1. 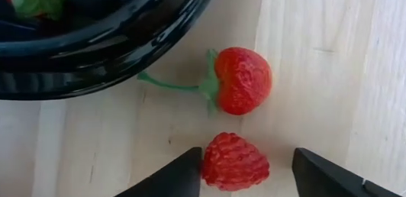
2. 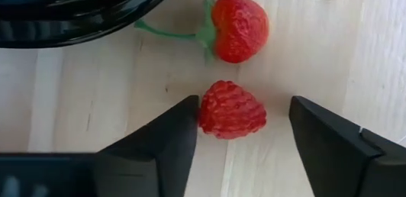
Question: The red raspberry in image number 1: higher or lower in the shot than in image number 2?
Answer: lower

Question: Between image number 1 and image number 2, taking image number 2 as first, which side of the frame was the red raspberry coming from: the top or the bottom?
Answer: the top

